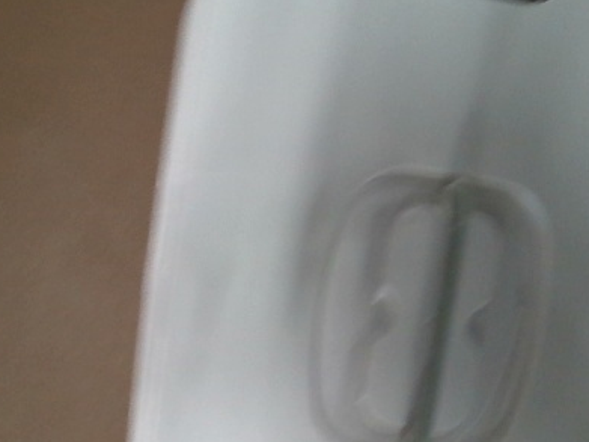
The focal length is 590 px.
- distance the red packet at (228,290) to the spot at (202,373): can't see any red packet
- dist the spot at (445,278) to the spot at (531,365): 2.0 in
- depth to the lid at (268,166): 8.7 in
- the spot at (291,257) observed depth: 8.8 in
